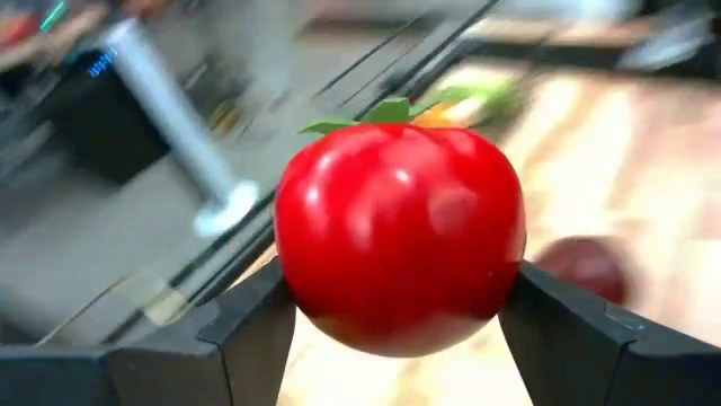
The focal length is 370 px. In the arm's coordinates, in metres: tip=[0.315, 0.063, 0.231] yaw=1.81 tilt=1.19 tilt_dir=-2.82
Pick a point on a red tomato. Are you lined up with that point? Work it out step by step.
Red tomato: at (401, 235)
Where the gripper would land if lowered straight down: (397, 269)
Offset right in the image ≈ 0.004 m
Offset up in the image ≈ -0.020 m, after correcting for the viewing angle (in raw pixels, the point is above the landing spot)
Image right, in the arm's axes = (cos(yaw), sin(yaw)) = (cos(1.81), sin(1.81)) = (-0.237, 0.972)
Image up, in the arm's axes = (-sin(yaw), cos(yaw)) = (-0.972, -0.237)
Move = offset right · image right + offset up · image up = 0.004 · (-0.237, 0.972) + (-0.020) · (-0.972, -0.237) = (0.018, 0.009) m
Goal = tip + move = (0.315, 0.063) + (0.018, 0.009) = (0.333, 0.072) m
Length of the move = √(0.018² + 0.009²) = 0.02012 m
Lined up (within 0.02 m)? 0.02012 ≥ 0.02, so no
